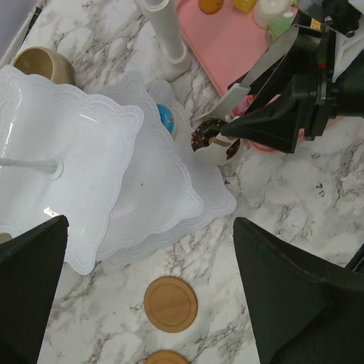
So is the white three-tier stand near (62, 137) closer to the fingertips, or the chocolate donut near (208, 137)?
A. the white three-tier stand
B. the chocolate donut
A
